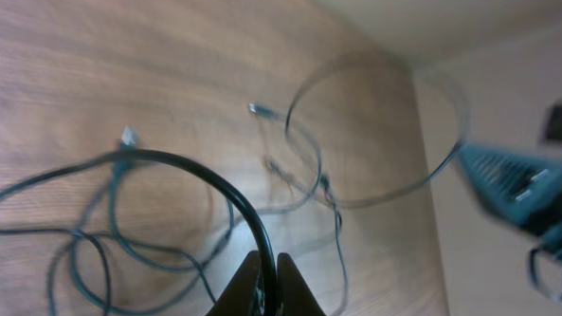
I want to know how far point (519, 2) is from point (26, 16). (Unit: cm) 85.9
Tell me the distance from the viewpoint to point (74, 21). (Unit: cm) 26.4
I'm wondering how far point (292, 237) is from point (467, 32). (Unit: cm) 69.6
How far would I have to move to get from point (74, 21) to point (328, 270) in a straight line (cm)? 44.1
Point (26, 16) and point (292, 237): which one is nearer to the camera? point (26, 16)
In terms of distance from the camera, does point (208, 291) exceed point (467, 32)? No.
